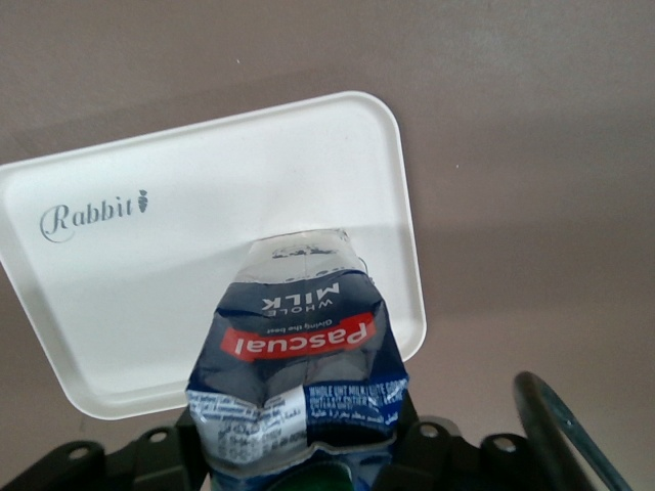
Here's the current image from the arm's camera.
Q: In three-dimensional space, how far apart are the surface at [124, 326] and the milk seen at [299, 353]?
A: Straight line: 25.2cm.
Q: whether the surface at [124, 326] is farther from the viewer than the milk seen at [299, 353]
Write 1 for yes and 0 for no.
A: 1
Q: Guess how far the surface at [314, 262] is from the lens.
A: Depth: 20.5cm.
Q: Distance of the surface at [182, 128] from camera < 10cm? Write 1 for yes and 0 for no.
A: 0
